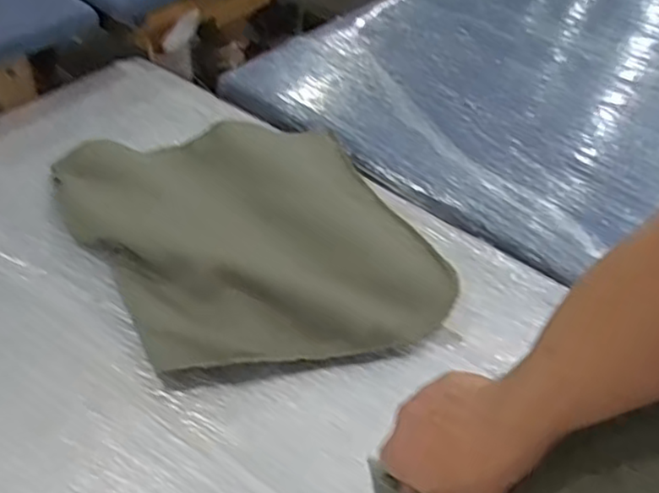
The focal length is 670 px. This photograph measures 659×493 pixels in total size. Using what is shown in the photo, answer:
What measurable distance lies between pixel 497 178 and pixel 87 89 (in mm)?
700

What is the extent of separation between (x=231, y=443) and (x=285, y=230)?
280 mm

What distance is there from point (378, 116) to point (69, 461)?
714mm

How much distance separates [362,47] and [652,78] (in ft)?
1.868

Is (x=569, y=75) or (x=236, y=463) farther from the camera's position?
(x=569, y=75)

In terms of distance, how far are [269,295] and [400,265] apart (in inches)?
6.49

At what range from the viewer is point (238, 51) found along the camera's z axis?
1478mm

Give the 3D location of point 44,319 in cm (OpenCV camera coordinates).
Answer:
(-34.6, 8.9, 81.6)

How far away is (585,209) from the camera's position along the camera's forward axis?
1.007m

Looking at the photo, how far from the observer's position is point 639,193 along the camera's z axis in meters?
1.044

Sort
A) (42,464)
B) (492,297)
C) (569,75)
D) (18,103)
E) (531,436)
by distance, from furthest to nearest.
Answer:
(569,75) → (18,103) → (492,297) → (42,464) → (531,436)

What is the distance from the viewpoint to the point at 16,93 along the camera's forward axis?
1.086 meters

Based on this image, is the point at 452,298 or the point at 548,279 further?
the point at 548,279

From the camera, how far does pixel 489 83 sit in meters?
1.248

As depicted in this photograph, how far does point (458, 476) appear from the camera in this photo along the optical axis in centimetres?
44.3

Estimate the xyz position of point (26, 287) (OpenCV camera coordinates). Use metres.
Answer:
(-0.381, 0.051, 0.844)

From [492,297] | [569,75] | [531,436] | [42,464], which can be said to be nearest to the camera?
[531,436]

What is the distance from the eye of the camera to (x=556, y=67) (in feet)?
4.278

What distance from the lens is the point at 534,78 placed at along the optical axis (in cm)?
126.4

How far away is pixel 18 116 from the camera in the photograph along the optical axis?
1081 millimetres

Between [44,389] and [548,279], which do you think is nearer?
[44,389]

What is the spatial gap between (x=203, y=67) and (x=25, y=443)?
97.0cm

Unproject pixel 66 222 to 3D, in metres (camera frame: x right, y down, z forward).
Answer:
(-0.353, -0.032, 0.901)
